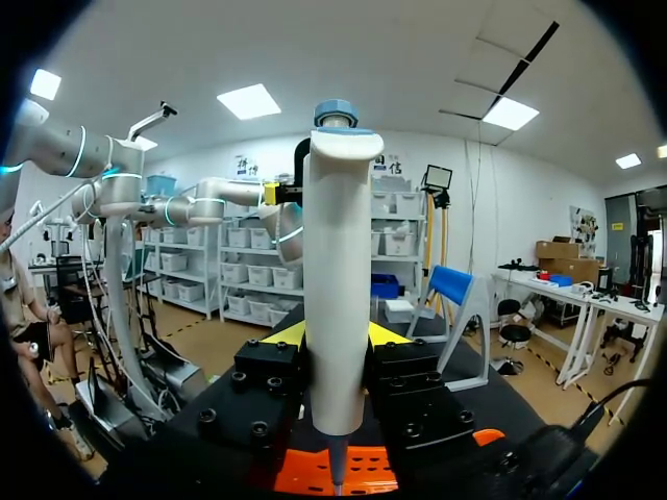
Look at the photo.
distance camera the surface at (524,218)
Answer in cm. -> 241.9 cm.
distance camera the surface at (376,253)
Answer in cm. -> 212.3 cm.
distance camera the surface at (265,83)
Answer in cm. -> 170.8 cm.
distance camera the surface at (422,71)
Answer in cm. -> 141.4 cm.
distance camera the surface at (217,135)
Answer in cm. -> 272.6 cm.
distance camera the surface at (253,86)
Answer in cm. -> 170.3 cm.
